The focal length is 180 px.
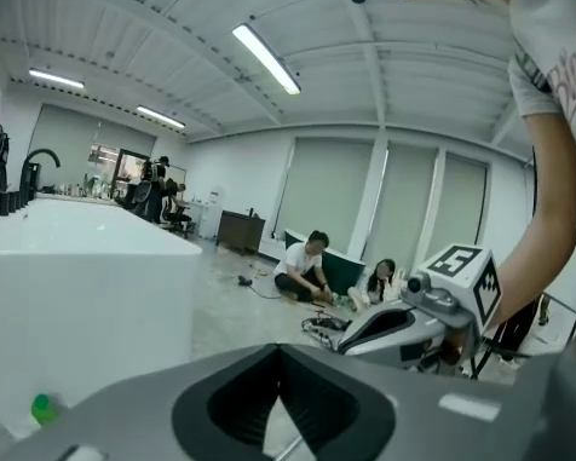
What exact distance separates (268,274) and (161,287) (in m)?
2.03

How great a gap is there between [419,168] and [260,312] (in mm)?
2912

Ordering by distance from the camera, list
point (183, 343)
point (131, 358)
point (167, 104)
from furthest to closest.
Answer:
1. point (167, 104)
2. point (183, 343)
3. point (131, 358)

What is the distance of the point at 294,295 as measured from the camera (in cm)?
171.5

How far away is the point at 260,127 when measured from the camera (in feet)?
11.66

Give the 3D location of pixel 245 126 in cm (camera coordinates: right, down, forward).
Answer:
(-90.5, -230.3, 377.1)

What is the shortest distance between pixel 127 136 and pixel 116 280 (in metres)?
5.82

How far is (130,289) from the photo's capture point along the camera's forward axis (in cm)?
35.1

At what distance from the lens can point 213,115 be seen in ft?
12.02

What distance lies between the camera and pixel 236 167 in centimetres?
400.1

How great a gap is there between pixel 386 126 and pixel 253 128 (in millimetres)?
2520

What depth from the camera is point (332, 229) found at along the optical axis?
3023 millimetres

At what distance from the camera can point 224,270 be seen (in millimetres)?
2077

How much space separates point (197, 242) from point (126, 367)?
322.5 cm

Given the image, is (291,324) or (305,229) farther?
(305,229)

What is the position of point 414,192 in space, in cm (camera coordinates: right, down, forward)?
(185.5, -60.2, 244.1)

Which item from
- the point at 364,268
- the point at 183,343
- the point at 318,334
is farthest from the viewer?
the point at 364,268

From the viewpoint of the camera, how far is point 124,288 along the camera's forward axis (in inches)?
13.28

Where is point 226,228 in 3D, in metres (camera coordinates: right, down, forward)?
(-1.128, -0.062, 3.291)

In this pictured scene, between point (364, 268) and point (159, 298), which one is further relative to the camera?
point (364, 268)

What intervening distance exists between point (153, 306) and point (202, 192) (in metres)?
4.67

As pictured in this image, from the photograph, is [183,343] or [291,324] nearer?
[183,343]

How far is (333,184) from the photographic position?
3.08 meters
